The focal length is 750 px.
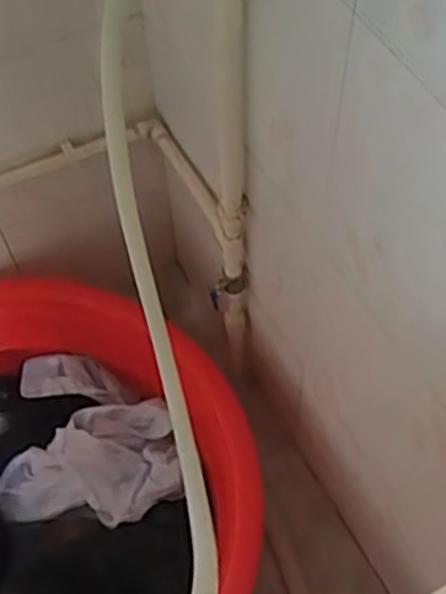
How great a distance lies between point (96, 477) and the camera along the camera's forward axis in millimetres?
1205

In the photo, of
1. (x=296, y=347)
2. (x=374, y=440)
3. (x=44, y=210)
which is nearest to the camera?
(x=374, y=440)

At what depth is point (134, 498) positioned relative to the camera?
45.97 inches

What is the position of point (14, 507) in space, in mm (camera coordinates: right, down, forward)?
(-329, 333, 1197)

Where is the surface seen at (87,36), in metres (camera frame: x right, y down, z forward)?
(-0.182, -0.352, 1.057)

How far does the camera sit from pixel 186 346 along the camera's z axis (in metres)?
1.15

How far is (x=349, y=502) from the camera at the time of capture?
1.17 meters

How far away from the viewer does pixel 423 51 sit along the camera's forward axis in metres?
0.54

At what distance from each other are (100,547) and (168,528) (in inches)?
4.40

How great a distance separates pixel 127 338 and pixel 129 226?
0.38 metres

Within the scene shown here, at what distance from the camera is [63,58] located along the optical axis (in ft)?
3.51

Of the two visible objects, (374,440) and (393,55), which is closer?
(393,55)

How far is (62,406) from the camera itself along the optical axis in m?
1.28

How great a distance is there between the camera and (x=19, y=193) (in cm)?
117.0

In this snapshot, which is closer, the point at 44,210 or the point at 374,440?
the point at 374,440

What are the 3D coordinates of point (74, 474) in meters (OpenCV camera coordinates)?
(-0.237, 0.284, 1.208)

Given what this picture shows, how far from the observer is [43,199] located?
120.1 centimetres

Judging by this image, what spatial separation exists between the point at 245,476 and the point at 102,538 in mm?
253

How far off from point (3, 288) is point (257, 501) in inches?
21.77

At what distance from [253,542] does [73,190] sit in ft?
2.00

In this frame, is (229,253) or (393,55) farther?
(229,253)

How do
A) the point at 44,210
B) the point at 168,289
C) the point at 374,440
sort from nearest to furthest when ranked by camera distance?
the point at 374,440, the point at 44,210, the point at 168,289

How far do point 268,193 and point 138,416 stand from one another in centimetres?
48.8
